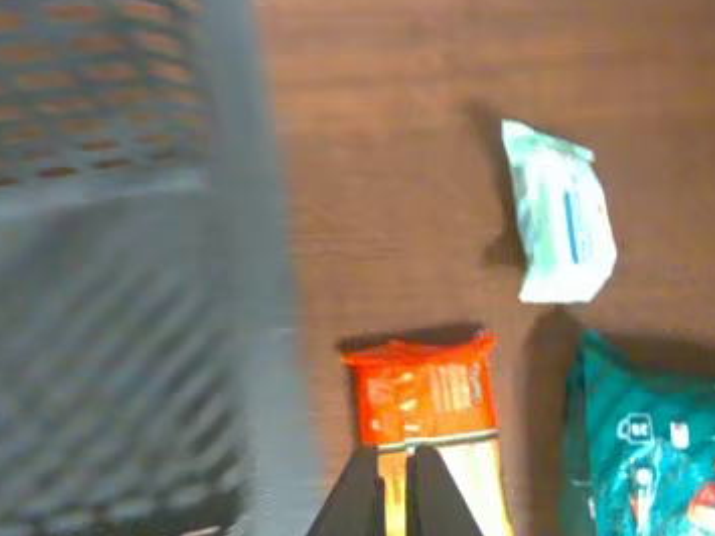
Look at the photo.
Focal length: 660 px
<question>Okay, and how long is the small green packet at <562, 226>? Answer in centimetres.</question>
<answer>11.0 centimetres</answer>
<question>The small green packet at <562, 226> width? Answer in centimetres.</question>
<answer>5.7 centimetres</answer>
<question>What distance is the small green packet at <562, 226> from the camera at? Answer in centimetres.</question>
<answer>42.9 centimetres</answer>
